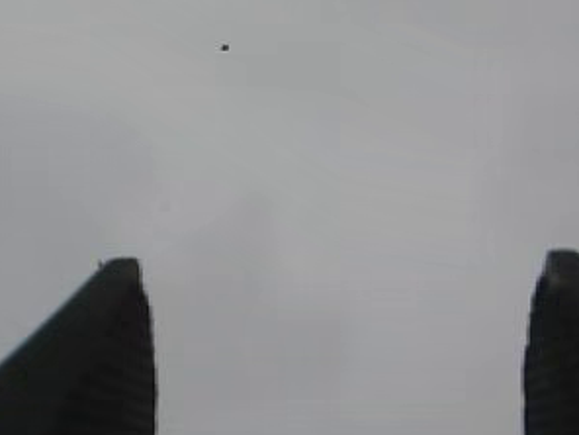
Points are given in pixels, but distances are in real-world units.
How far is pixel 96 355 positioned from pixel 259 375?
0.23 m

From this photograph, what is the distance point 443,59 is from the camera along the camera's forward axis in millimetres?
288

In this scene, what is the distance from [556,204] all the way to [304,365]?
9.8 cm

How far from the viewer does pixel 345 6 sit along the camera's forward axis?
0.28 m

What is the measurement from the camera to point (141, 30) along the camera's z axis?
28.8 centimetres

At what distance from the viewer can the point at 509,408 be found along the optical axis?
13.03 inches

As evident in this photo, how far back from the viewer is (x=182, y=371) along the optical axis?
12.96 inches

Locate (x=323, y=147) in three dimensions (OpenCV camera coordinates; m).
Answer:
(0.011, -0.022, 0.300)

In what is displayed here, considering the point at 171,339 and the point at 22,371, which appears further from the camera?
the point at 171,339

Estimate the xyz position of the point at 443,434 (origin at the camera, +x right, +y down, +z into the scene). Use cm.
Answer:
(5.2, 7.2, 33.5)

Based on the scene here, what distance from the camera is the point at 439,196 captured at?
305 millimetres

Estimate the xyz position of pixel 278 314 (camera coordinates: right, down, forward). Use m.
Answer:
(-0.003, 0.031, 0.321)

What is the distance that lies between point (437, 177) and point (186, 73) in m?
0.09

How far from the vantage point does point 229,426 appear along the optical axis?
0.34m

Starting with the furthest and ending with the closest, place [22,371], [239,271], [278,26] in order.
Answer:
1. [239,271]
2. [278,26]
3. [22,371]

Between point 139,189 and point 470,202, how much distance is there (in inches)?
4.12

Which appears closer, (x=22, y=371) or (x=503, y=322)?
(x=22, y=371)

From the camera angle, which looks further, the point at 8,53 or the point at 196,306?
the point at 196,306

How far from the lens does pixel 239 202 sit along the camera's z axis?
0.31 metres

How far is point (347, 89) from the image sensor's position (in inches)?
11.53

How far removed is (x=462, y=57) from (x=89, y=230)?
0.425 feet

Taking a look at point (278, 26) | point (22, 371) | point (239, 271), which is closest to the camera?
point (22, 371)

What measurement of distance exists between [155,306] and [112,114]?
0.213 ft
